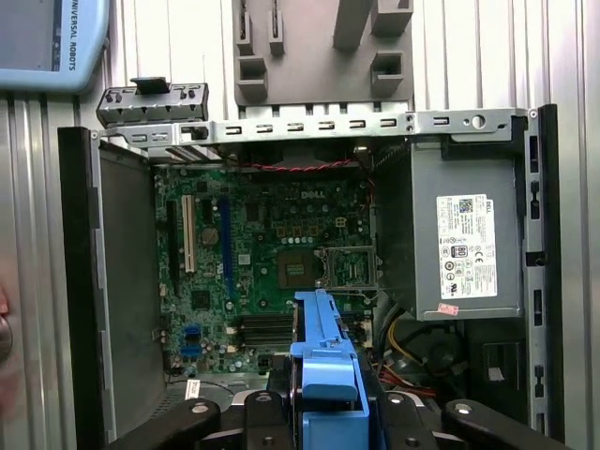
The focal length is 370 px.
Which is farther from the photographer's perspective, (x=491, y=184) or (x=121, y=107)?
(x=121, y=107)

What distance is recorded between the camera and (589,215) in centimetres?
43.4

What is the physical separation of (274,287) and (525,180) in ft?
0.880

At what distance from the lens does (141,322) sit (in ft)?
1.258

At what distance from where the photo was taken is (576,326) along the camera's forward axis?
1.436 ft

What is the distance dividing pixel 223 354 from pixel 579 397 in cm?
42.7

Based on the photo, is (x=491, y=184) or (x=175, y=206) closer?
(x=491, y=184)

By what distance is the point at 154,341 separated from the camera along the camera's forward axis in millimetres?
410

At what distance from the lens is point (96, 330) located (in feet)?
0.891

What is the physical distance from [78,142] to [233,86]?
0.219 m

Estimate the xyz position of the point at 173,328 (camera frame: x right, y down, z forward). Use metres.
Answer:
(-0.145, 0.114, 0.426)

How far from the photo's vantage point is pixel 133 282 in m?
0.369

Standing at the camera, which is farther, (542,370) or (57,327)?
(57,327)

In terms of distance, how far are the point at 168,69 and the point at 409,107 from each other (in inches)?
11.42

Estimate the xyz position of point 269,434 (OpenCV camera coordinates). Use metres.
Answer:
(-0.007, 0.050, 0.090)

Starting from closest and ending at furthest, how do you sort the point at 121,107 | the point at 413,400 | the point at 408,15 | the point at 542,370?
the point at 413,400
the point at 542,370
the point at 121,107
the point at 408,15

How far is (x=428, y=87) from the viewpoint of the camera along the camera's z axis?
0.434 m

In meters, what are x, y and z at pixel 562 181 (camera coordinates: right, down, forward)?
(0.311, -0.058, 0.434)

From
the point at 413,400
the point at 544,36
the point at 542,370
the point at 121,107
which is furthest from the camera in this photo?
the point at 544,36

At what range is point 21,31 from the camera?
413 mm

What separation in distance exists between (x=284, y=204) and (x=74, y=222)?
21.3 centimetres

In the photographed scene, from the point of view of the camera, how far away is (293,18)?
42.8 cm

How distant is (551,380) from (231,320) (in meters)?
0.306
